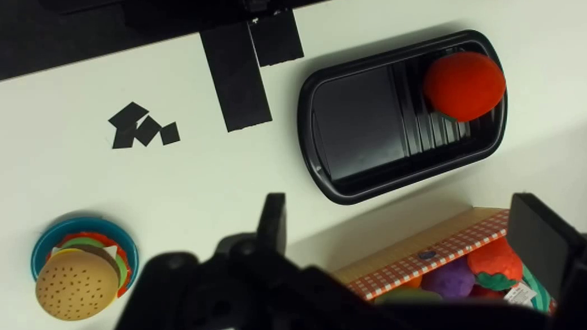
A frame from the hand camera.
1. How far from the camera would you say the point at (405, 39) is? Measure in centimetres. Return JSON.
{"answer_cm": 46.9}
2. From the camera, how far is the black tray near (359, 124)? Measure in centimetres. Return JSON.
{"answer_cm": 47.6}
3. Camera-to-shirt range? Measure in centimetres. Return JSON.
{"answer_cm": null}
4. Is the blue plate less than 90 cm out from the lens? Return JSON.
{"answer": true}
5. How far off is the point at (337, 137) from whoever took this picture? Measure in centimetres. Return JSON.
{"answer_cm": 47.3}
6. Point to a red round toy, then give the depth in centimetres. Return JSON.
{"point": [464, 86], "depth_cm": 42.1}
